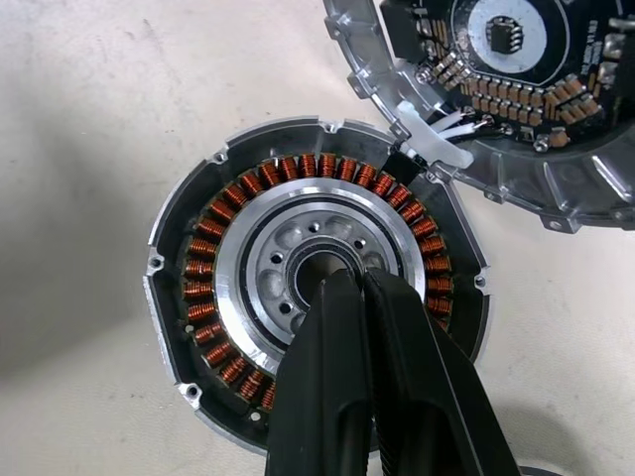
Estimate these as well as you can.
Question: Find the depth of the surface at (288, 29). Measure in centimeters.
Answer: 16

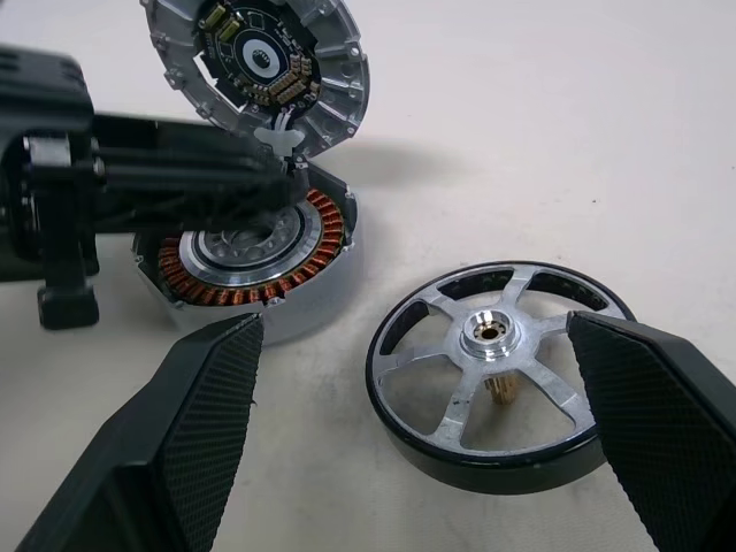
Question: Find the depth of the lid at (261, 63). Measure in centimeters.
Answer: 18

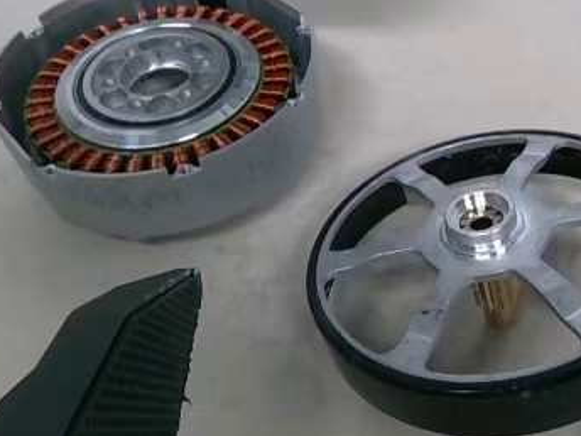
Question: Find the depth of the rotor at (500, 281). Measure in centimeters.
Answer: 15

